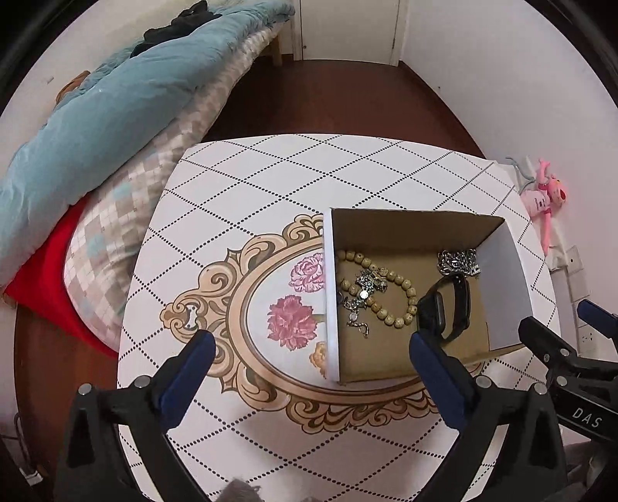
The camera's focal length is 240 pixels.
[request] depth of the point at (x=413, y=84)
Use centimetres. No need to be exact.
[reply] 134
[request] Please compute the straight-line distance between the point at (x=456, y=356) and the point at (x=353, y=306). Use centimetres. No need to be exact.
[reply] 12
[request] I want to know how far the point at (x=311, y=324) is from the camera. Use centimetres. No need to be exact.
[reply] 21
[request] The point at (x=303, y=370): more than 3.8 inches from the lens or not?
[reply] Yes
